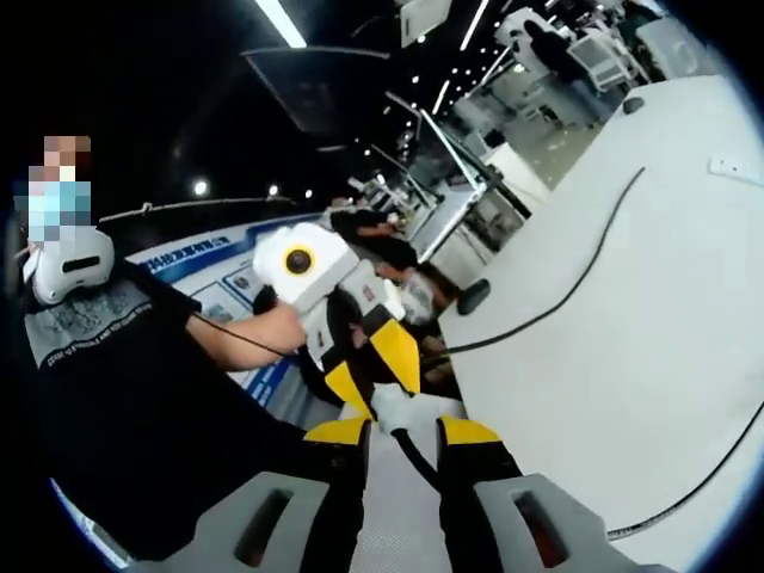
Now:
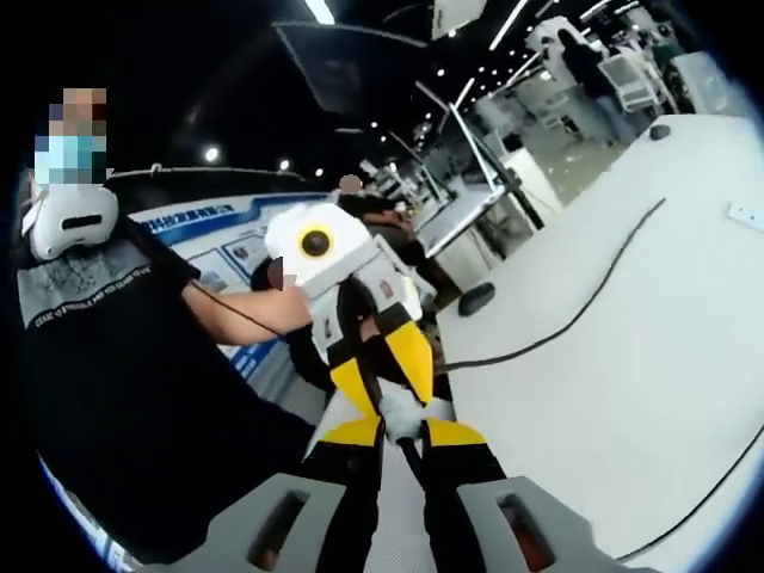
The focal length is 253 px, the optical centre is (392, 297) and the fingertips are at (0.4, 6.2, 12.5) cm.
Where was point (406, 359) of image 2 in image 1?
[391, 356]
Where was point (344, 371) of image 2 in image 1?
[336, 375]
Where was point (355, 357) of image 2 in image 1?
[345, 361]
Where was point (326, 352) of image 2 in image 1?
[321, 361]
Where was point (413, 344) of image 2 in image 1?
[398, 341]
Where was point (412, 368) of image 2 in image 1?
[398, 363]
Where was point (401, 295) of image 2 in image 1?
[383, 297]
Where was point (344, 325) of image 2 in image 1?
[334, 333]
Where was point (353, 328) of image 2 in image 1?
[345, 336]
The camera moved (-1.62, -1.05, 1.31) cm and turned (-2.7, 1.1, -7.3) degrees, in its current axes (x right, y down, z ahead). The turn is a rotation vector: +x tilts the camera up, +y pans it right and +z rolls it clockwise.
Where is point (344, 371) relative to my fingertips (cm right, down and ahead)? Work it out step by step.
Same point in image 1: (336, 375)
Lens distortion: small
Without the rotation = (336, 375) rotated by (2.7, -1.1, 7.3) degrees = (323, 355)
Parallax in x = 323 - 344 = -21 px
Pixels from centre = 323 - 392 = -69 px
Depth = (focal length · move right - pixels from centre · move ahead) / parallax = (253 · (-1.62) - (-69) · 1.31) / (-21) = (-409.86 - (-90.39)) / (-21) = -319.47 / (-21) = 15.2 cm
Right of the camera ≈ -3.0 cm
Down from the camera ≈ 4.7 cm
Offset = (right, down, depth) - fingertips = (-3.0, 4.7, 15.2) - (0.4, 6.2, 12.5) = (-3.4, -1.5, 2.7) cm
Would the fingertips close on that exact spot? no
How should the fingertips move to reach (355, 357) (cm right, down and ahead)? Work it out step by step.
Same point in image 1: (345, 361)
Lens distortion: small
Without the rotation = (345, 361) rotated by (2.7, -1.1, 7.3) degrees = (334, 342)
Parallax in x = 334 - 355 = -21 px
Pixels from centre = 334 - 392 = -58 px
Depth = (focal length · move right - pixels from centre · move ahead) / parallax = (253 · (-1.62) - (-58) · 1.31) / (-21) = (-409.86 - (-75.98)) / (-21) = -333.88 / (-21) = 15.9 cm
Right of the camera = (x - centre x) · depth / focal length = (355 - 392) · 15.9 / 253 = -2.3 cm
Down from the camera = (y - centre y) · depth / focal length = (357 - 297) · 15.9 / 253 = 3.8 cm
Offset = (right, down, depth) - fingertips = (-2.3, 3.8, 15.9) - (0.4, 6.2, 12.5) = (-2.7, -2.4, 3.4) cm
Would the fingertips close on that exact spot? no
